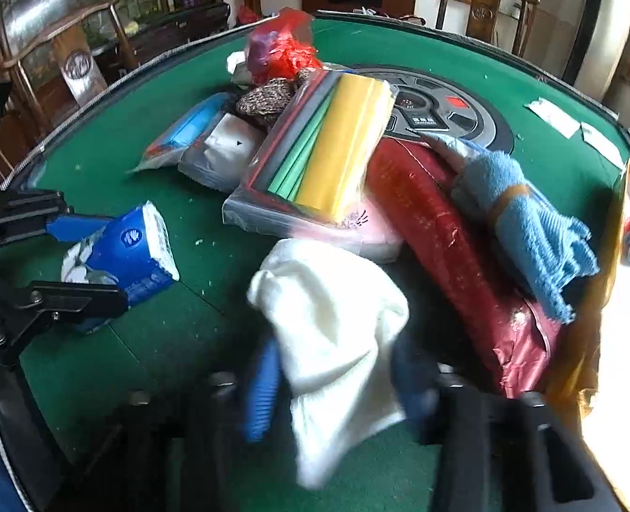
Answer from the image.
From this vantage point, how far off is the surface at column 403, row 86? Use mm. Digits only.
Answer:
284
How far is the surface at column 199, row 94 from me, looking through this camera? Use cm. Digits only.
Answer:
29.5
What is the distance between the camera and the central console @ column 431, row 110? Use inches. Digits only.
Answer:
9.9
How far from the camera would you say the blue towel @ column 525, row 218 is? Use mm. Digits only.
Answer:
90
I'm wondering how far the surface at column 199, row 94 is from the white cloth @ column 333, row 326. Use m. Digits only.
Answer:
0.329
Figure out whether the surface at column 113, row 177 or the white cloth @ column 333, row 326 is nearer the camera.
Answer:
white cloth @ column 333, row 326
